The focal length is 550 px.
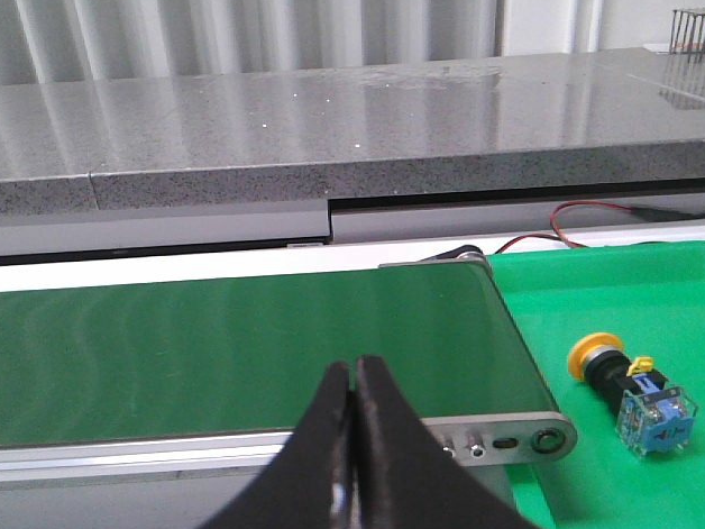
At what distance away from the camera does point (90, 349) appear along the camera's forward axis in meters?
0.30

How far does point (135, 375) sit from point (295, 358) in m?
0.08

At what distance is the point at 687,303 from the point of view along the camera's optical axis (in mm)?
405

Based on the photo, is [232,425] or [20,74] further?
[20,74]

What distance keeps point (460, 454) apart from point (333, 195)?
0.30 m

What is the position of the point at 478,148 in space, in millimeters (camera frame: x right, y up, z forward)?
(113, 104, 490)

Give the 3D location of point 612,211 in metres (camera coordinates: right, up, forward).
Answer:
(0.245, 0.050, 0.519)

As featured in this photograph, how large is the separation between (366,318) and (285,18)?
2.585 ft

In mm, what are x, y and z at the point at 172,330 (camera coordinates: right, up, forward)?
(-102, -38, 315)

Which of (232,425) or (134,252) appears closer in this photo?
(232,425)

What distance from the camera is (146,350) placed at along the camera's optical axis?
11.78 inches

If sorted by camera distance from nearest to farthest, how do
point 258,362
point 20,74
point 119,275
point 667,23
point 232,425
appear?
point 232,425, point 258,362, point 119,275, point 667,23, point 20,74

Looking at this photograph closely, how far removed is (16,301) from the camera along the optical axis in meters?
0.35

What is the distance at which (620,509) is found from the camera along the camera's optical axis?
0.860ft

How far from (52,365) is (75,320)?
43 mm

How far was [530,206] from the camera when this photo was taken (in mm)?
514

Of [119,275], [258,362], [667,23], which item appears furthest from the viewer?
[667,23]

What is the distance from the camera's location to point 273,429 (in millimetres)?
243

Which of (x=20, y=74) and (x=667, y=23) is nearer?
(x=667, y=23)

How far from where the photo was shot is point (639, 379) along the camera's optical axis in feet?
0.98

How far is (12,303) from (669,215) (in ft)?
1.80

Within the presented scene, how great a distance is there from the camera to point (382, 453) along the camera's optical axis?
79 mm

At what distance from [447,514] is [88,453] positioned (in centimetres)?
22.8
